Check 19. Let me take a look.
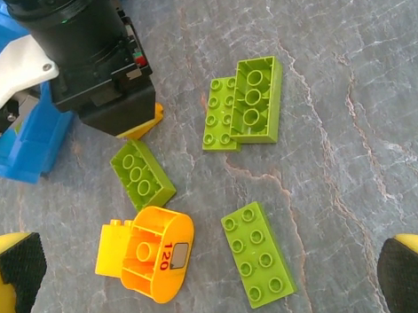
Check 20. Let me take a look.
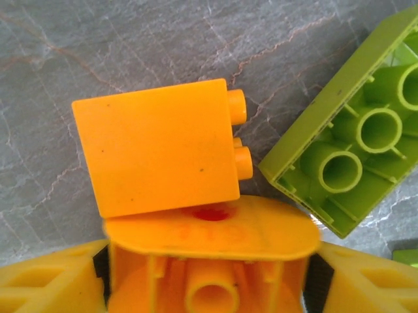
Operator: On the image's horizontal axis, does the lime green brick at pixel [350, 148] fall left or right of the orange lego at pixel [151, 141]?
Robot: Right.
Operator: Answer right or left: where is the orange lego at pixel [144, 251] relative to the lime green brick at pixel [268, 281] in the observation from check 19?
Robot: Left.
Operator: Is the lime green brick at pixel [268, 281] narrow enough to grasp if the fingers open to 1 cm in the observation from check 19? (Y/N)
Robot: N.
